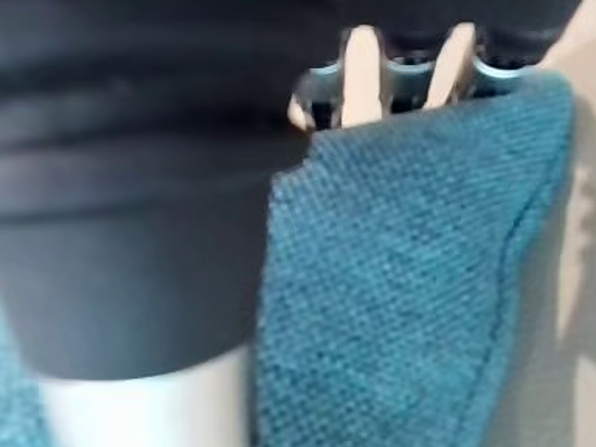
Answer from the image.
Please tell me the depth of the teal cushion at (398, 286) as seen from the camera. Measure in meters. I'd estimate 0.097 m.
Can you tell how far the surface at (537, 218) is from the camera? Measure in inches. Looks like 4.6 in.
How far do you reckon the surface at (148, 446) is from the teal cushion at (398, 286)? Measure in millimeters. I'd say 57 mm.
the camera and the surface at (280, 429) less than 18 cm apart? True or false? true
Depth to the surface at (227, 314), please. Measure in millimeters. Its depth is about 61 mm.
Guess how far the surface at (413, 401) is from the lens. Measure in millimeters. That's 91 mm.
